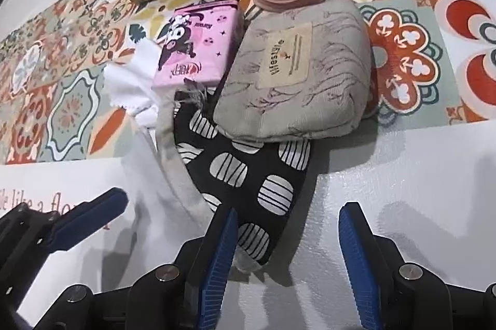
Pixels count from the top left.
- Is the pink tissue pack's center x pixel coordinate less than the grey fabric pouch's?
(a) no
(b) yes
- b
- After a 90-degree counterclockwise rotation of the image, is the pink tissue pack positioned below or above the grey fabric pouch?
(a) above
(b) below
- b
